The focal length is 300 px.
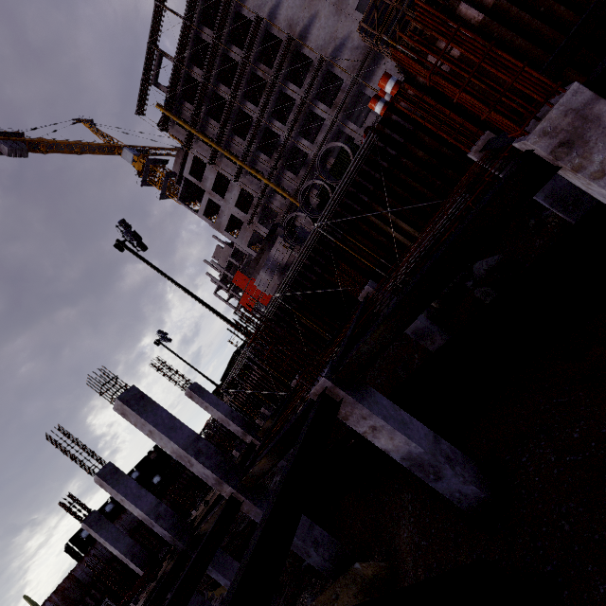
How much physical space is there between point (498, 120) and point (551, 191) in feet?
17.2

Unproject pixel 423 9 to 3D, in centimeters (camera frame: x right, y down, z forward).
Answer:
(134, -325, 337)

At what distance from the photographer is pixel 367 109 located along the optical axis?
4084 cm

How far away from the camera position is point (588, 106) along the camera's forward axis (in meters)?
3.07

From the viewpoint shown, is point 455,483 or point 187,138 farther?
point 187,138

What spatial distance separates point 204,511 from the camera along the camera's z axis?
1279 centimetres

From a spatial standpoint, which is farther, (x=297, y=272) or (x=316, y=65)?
(x=316, y=65)

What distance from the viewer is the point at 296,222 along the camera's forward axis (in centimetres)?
3959

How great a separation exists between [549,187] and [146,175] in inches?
2552

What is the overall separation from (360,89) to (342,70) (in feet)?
8.55

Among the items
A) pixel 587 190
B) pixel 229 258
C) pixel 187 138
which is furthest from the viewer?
pixel 229 258

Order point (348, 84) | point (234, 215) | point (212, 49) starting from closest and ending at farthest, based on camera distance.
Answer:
point (348, 84), point (212, 49), point (234, 215)

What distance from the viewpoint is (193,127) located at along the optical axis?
38625 millimetres

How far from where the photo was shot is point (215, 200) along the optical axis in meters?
42.5

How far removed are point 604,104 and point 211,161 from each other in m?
42.4

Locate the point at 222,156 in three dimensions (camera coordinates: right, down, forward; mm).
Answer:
(-10463, -19131, 39625)

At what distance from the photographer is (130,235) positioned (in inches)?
769

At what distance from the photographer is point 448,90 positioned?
368cm

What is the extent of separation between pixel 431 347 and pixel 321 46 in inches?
1386

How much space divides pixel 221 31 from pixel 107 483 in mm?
42795

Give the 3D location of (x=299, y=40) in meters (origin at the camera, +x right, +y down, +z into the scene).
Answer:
(-0.33, -26.25, 30.27)

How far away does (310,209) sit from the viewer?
1437 centimetres

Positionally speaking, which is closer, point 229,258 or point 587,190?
point 587,190
